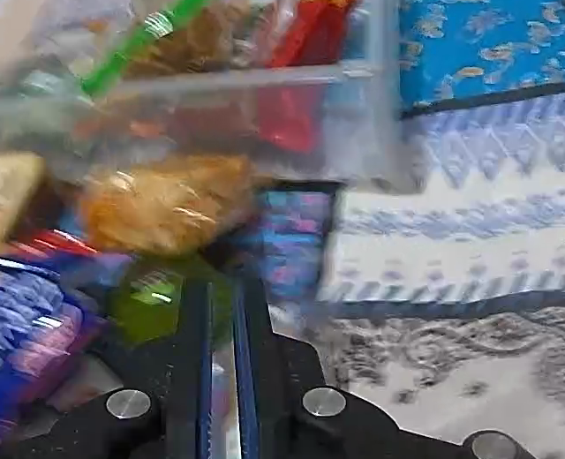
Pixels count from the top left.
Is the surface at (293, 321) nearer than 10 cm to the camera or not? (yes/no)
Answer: no
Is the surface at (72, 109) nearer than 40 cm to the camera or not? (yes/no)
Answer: yes
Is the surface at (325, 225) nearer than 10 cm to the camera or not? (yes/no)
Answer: no
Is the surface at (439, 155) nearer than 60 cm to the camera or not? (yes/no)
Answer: yes
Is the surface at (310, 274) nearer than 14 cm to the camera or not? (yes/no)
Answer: no
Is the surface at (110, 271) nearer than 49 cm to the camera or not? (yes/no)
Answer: yes
